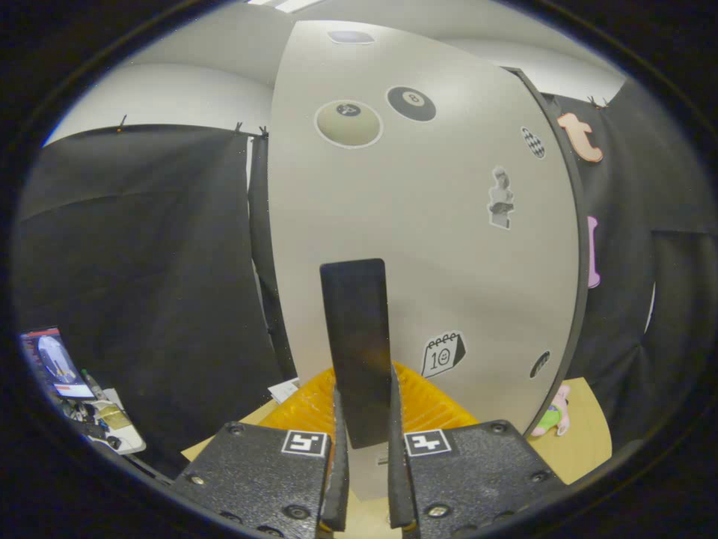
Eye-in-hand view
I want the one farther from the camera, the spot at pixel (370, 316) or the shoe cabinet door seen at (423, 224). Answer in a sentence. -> Of the spot at pixel (370, 316) and the shoe cabinet door seen at (423, 224), the more distant from the viewpoint is the shoe cabinet door seen at (423, 224).
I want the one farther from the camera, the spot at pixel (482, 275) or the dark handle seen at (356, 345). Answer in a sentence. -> Of the spot at pixel (482, 275) and the dark handle seen at (356, 345), the more distant from the viewpoint is the spot at pixel (482, 275).
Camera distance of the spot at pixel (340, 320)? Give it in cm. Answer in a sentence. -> The depth of the spot at pixel (340, 320) is 10 centimetres.
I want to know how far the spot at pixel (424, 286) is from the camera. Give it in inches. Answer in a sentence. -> Seen from the camera, the spot at pixel (424, 286) lies at a depth of 6 inches.
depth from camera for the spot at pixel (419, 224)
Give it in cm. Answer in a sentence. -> From where the picture was taken, the spot at pixel (419, 224) is about 14 centimetres away.
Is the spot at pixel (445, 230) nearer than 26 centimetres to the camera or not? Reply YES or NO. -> YES.
